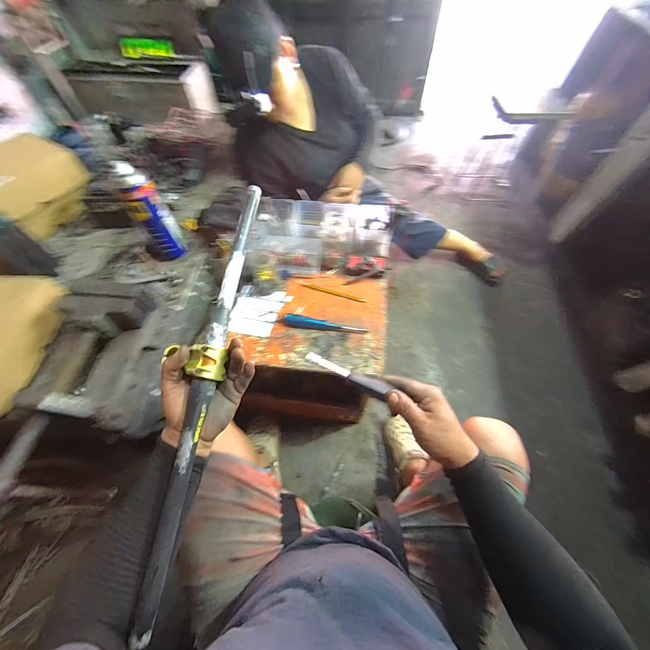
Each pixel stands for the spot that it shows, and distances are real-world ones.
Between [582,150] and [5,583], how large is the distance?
2523 mm

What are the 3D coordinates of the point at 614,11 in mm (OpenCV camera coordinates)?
(1276, -1380, 1218)

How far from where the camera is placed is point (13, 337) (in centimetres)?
52.6

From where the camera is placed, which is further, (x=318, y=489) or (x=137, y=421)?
(x=318, y=489)

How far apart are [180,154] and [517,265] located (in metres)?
1.554

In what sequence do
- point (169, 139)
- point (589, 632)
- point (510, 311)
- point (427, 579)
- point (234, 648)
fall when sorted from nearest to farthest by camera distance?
point (234, 648), point (589, 632), point (427, 579), point (169, 139), point (510, 311)

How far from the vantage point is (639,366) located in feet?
3.079

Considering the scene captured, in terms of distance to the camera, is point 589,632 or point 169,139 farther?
point 169,139

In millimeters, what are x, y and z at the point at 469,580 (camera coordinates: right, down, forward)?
(217, 383, 416)

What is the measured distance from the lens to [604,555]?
83.7cm

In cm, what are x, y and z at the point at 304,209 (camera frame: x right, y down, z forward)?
(-5.9, -32.9, 78.6)

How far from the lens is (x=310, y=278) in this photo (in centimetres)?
75.3

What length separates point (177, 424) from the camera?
0.364 m

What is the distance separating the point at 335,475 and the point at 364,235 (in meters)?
0.771

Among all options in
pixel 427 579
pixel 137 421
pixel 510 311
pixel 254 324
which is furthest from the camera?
pixel 510 311

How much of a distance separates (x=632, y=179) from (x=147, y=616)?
2037mm

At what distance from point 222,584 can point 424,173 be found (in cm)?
206.1

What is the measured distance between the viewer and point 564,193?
1277mm

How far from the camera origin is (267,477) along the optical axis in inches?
21.33

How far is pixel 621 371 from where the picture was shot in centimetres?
100.7

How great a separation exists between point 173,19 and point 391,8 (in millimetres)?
1291

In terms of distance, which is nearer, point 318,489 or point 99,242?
point 99,242

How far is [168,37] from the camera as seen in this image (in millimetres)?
1011
